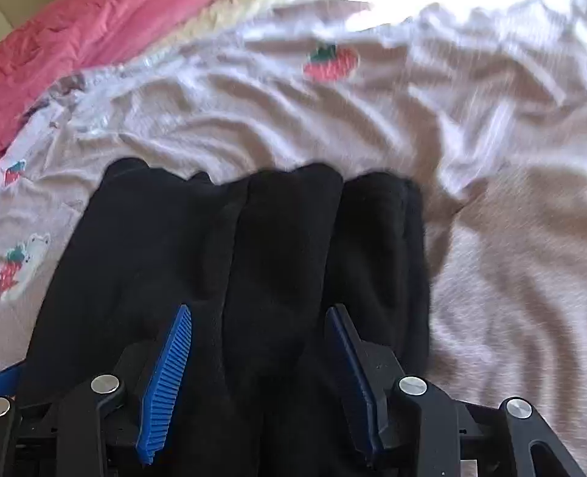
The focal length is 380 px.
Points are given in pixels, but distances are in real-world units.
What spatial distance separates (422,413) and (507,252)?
0.458ft

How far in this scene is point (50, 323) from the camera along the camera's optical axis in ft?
0.59

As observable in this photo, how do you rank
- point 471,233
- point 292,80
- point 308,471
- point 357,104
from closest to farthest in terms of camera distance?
point 308,471 < point 471,233 < point 357,104 < point 292,80

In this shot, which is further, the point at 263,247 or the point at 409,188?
the point at 409,188

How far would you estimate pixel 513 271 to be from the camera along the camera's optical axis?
168 millimetres

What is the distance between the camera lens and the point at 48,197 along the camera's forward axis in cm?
39.1

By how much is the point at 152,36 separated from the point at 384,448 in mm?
879

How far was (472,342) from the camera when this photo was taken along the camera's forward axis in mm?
157

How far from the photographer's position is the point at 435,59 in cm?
27.4

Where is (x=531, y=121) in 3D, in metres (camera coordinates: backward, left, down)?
(-0.217, -0.172, -0.079)

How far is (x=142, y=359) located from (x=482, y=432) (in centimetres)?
8.4

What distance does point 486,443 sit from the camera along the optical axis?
0.219 feet

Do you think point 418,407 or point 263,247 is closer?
point 418,407

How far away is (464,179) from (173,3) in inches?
32.20

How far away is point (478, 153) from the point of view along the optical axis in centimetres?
21.2

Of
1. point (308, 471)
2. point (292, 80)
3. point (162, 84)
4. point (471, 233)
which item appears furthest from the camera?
point (162, 84)

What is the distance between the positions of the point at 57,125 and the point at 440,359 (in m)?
0.72

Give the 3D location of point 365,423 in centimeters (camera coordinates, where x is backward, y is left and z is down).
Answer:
(-7.2, -1.6, 3.9)

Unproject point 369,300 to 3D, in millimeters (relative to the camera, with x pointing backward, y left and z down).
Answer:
(-149, -31, 25)

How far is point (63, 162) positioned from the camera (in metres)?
0.43

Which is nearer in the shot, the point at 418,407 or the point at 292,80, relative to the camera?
the point at 418,407

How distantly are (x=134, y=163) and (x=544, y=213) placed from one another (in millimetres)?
276

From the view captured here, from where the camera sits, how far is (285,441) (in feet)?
0.39
